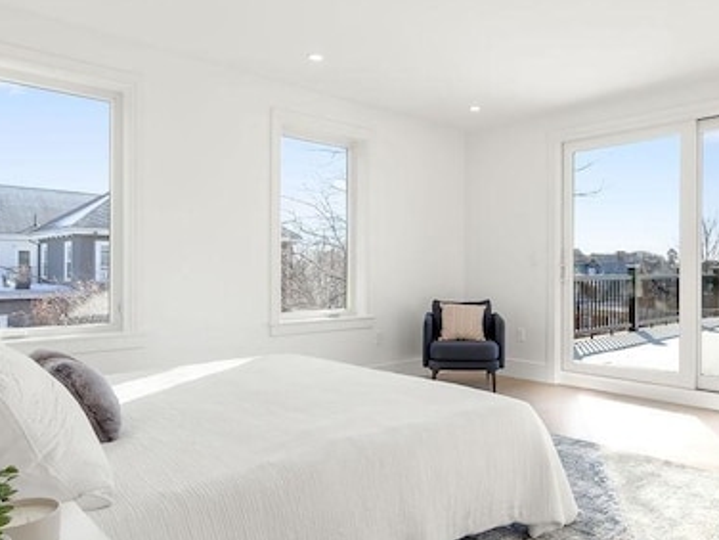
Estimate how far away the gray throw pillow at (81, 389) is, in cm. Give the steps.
Endpoints: (38, 350), (114, 441)
Real size ≈ 36.9 cm
Apparent size = √((114 - 38)² + (441 - 350)²) = 119 px
Focal length ≈ 600 px
Distance = focal length × real size / apparent size = 600 × 36.9 / 119 = 186.1 cm
